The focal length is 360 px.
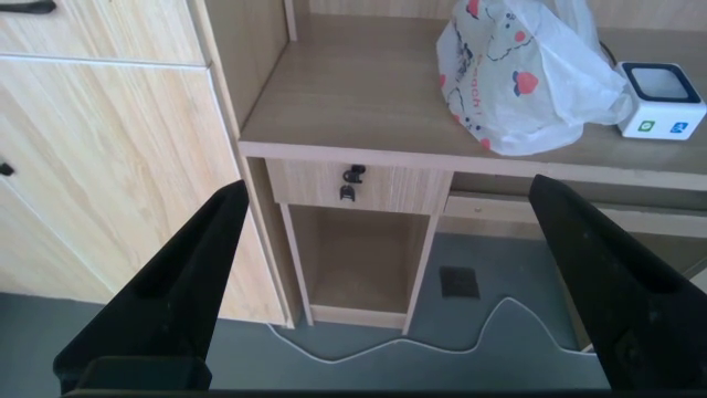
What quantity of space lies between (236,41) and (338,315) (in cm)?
72.1

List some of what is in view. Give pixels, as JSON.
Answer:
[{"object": "white cord", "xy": [426, 346]}]

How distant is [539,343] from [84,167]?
113.0 cm

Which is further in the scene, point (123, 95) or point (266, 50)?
point (266, 50)

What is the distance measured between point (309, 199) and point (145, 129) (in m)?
0.26

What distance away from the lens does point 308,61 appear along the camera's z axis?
0.66m

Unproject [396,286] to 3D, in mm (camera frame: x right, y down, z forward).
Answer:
(123, 217, 972)

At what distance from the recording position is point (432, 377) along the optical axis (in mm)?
945

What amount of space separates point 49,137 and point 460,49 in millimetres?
629

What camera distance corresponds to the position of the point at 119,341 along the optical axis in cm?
7.2

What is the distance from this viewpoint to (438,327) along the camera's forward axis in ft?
3.35

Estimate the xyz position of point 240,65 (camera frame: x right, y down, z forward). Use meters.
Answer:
(-0.155, -0.198, 0.512)

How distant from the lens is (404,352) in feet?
3.22

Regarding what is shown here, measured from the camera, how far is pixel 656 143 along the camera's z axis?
0.53 meters

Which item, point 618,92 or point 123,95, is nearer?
point 618,92

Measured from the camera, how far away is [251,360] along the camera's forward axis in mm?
959

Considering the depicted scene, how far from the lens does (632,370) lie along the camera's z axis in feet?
0.27

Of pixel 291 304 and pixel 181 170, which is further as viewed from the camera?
pixel 291 304
